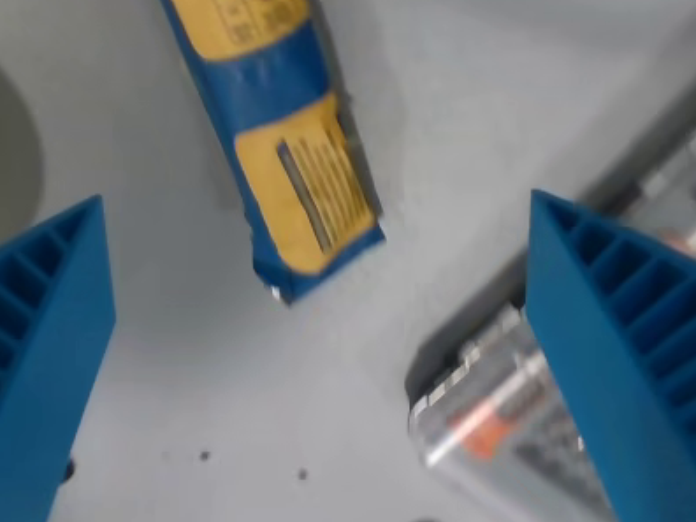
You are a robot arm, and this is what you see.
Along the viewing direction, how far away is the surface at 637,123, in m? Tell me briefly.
0.326 metres, roughly.
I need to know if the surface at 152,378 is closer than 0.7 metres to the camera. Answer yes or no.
Yes
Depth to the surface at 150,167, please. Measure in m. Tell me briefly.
0.328 metres or so.
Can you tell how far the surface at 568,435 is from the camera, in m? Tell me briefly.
Approximately 0.357 metres.
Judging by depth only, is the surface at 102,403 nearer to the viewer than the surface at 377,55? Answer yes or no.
No
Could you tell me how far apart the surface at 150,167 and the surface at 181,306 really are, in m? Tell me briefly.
About 0.051 metres.
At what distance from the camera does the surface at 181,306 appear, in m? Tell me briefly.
The depth is 0.352 metres.
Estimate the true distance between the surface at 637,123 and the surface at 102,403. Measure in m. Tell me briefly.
That's roughly 0.200 metres.
